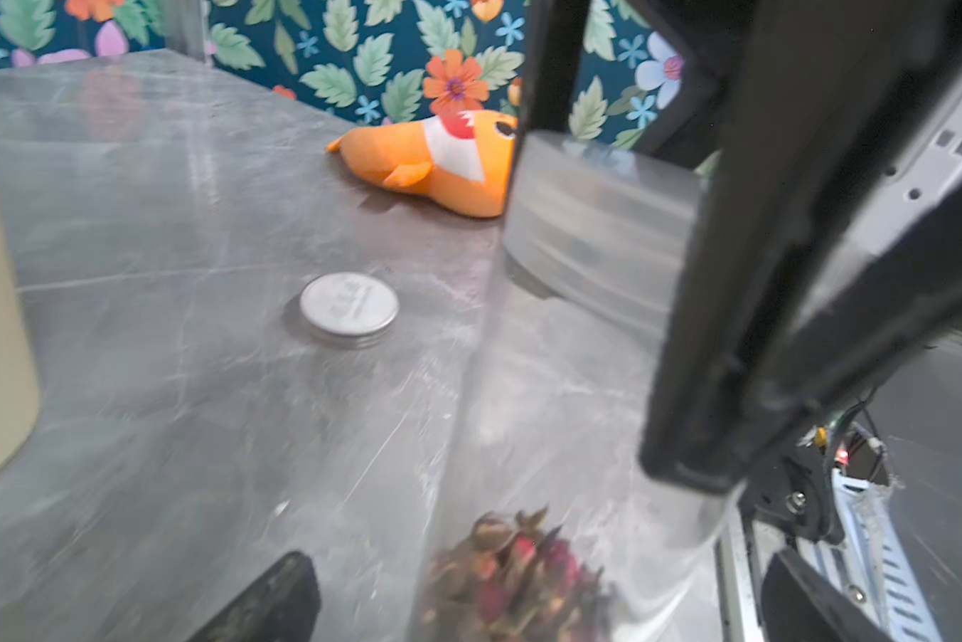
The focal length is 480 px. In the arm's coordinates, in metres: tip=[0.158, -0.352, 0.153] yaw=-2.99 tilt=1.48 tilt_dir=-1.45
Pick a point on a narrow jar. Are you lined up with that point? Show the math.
Narrow jar: pixel (554, 392)
Where the gripper would land if lowered straight down: below the picture
Gap right in the picture ~ -0.010 m
Gap up in the picture ~ 0.002 m
Picture right, in the arm's axes = (cos(yaw), sin(yaw)) = (cos(-2.99), sin(-2.99)) = (-0.989, -0.151)
Picture up, in the arm's axes = (-sin(yaw), cos(yaw)) = (0.151, -0.989)
Move = gap right * picture right + gap up * picture up = -0.010 * (-0.989, -0.151) + 0.002 * (0.151, -0.989) = (0.010, 0.000) m
Goal = tip + move = (0.158, -0.352) + (0.010, 0.000) = (0.168, -0.352) m
Length of the move = sqrt(0.010**2 + 0.000**2) = 0.010 m
Lined up (within 0.02 m)? 0.010 < 0.02, so yes
